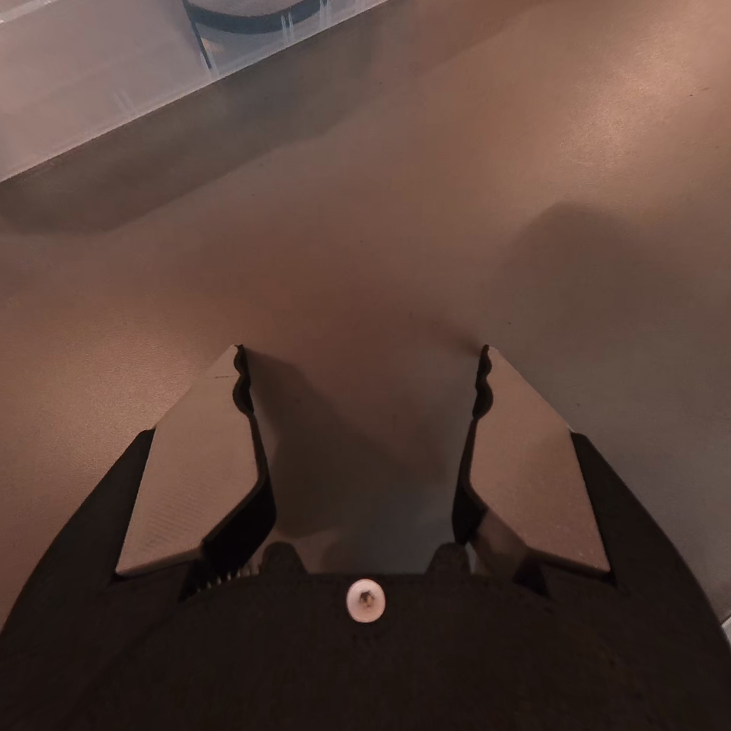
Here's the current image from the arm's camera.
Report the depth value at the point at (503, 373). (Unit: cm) 11.1
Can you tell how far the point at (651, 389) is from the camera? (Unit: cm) 14.9
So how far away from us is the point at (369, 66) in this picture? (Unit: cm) 18.8
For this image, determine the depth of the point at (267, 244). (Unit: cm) 16.2
